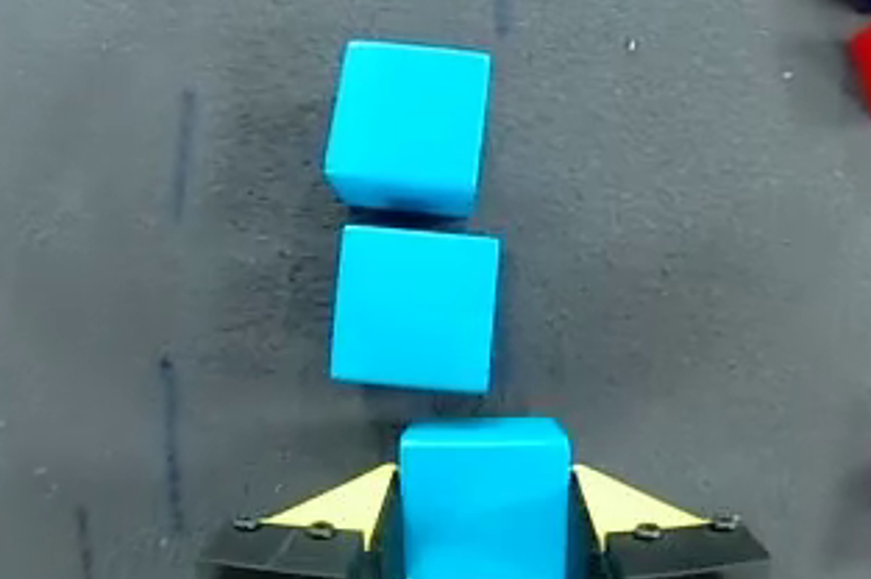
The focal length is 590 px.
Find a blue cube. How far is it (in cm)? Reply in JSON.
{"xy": [410, 112], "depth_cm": 11.3}
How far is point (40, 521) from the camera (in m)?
0.121
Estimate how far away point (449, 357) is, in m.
0.108
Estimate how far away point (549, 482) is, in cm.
9.9
